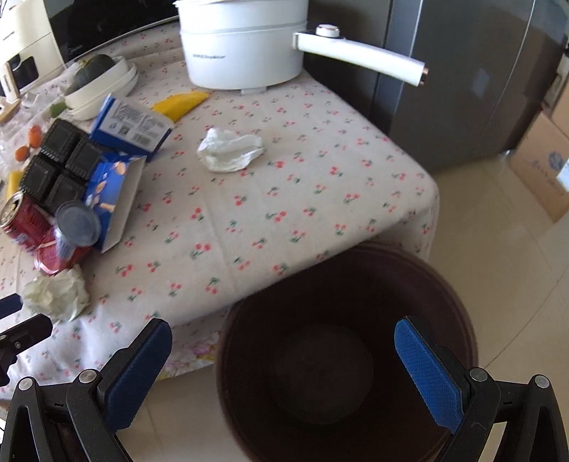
From the viewpoint of this photo, the crumpled tissue at column 229, row 149 is 26.0 centimeters away.
Measured point to point, the trash bin at column 445, row 295 and the crumpled tissue at column 229, row 149 are 27.9 centimeters apart.
Ranking the electric pot at column 242, row 43 and the trash bin at column 445, row 295 by depth, the farther comes out as the electric pot.
Pixel column 227, row 169 lies at roughly 26.9 centimeters from the camera.
Pixel column 272, row 155 sits 28.7 centimeters from the camera.
Judging by eye, pixel column 425, row 108 is 42.5 centimeters from the camera.
